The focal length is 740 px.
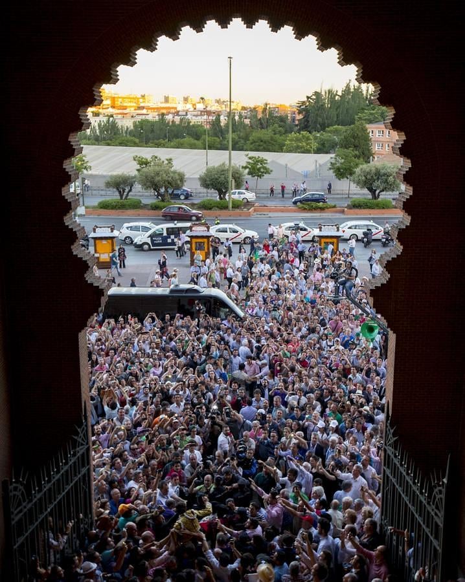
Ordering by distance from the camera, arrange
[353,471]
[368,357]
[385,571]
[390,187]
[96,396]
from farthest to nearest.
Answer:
[390,187] → [368,357] → [96,396] → [353,471] → [385,571]

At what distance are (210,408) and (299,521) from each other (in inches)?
153

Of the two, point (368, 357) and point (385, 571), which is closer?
point (385, 571)

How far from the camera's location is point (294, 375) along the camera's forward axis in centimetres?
1309

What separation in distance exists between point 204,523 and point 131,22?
5877mm

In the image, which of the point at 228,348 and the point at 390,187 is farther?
the point at 390,187

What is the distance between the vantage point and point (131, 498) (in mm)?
9172

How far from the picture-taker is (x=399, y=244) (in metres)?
8.88

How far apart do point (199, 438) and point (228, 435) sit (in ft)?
1.51

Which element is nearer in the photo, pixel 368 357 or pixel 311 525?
pixel 311 525

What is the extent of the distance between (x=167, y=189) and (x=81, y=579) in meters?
45.0

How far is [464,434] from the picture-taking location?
28.6ft

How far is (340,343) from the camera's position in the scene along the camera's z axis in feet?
54.1

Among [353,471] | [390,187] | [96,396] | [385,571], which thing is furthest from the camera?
[390,187]

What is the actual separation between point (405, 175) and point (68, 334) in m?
4.52

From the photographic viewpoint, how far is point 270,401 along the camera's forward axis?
43.1 feet

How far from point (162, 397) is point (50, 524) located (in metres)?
4.52

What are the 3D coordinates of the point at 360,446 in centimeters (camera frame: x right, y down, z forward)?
(183, 222, 1052)

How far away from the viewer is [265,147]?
72.1 metres

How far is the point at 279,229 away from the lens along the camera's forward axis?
33625mm

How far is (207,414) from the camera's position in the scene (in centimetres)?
1212

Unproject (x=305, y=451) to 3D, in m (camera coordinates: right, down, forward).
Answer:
(1.05, 2.31, 10.59)

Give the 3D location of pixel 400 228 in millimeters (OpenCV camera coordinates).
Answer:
(2022, -752, 8867)
